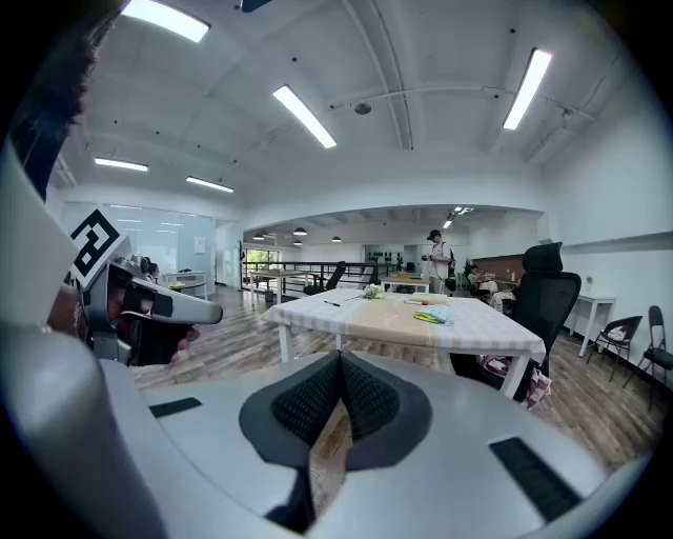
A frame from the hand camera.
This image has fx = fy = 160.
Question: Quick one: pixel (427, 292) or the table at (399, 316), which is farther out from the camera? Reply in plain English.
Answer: Pixel (427, 292) is further.

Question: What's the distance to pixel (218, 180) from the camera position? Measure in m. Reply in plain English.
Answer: I'd say 3.18 meters.

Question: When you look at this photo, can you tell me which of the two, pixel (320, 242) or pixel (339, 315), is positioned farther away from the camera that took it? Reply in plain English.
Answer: Pixel (320, 242) is further.

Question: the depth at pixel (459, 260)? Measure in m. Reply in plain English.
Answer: I'd say 4.97 meters.

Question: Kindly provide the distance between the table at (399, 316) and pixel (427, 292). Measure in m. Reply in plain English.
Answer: Just about 1.93 meters.

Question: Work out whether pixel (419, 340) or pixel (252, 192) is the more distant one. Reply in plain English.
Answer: Pixel (252, 192) is more distant.

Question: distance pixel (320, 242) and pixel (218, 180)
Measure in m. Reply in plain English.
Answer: Best guess: 3.69 meters.

